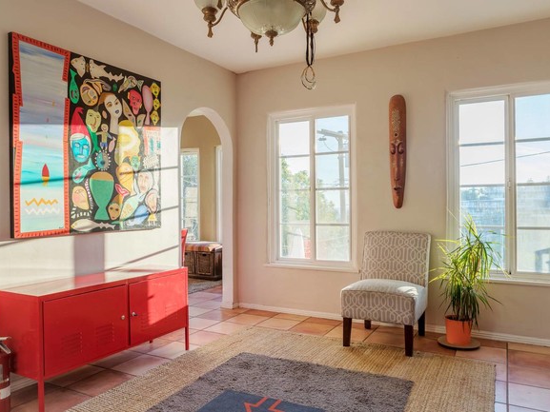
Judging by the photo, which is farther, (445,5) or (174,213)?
(174,213)

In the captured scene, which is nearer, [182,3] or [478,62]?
[182,3]

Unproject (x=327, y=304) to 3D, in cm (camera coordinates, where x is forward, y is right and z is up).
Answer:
(464, 55, -104)

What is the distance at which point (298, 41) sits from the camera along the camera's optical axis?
4135 millimetres

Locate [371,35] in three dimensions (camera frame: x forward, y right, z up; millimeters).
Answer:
(4017, 873, 1547)

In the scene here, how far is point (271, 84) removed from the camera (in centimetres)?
495

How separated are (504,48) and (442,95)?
0.61 m

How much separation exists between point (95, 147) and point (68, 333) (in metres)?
1.41

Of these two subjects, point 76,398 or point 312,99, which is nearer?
point 76,398

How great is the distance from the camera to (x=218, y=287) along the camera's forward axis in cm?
636

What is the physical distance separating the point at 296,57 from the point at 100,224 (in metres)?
2.60

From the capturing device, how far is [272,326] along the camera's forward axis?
14.1 feet

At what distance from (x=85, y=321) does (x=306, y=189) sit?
2.70m

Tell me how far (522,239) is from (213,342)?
9.25 ft

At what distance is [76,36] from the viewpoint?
3238mm

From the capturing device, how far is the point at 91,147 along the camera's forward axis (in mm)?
3319

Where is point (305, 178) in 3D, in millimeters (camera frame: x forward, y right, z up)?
(4804, 331, 300)

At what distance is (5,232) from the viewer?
9.15 feet

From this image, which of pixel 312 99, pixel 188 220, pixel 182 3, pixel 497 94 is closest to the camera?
pixel 182 3

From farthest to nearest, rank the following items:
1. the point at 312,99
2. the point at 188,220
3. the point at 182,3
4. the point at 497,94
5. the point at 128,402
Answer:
1. the point at 188,220
2. the point at 312,99
3. the point at 497,94
4. the point at 182,3
5. the point at 128,402

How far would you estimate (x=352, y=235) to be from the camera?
4.53m

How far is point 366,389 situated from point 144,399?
139 cm

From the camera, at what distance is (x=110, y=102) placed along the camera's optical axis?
11.3 ft
